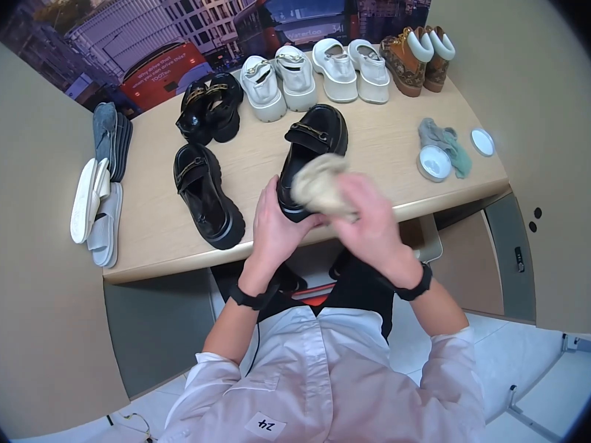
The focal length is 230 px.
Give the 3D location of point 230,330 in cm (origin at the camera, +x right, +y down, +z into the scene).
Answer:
(-11.4, 19.2, 35.9)

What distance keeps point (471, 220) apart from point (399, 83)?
617 mm

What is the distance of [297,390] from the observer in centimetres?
24.0

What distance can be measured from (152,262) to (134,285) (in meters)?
0.123

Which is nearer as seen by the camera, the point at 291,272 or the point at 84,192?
the point at 84,192

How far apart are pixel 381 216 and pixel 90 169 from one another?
0.713 meters

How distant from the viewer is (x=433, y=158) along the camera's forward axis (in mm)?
441

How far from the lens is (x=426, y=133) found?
0.447 metres

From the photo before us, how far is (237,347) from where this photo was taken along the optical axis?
0.366 metres

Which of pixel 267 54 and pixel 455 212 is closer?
pixel 267 54

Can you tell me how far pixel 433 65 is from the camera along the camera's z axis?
417 millimetres

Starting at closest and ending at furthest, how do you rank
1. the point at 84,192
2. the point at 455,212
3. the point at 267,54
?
the point at 84,192 < the point at 267,54 < the point at 455,212

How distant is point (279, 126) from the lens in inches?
20.21

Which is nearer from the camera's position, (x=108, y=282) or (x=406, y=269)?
(x=406, y=269)

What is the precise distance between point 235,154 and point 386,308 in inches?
21.68

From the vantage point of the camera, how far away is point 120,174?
53.8 cm

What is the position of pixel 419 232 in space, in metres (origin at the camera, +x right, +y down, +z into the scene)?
(0.649, 0.055, 1.062)

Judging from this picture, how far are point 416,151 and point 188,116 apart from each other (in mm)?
542

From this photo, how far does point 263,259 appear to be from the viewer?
1.209 feet

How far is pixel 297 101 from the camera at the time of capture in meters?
0.494

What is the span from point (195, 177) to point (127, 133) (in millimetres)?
447

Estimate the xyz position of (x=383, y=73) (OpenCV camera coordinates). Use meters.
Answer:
(0.210, -0.347, 0.421)

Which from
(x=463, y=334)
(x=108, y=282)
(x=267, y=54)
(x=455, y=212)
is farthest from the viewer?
(x=455, y=212)
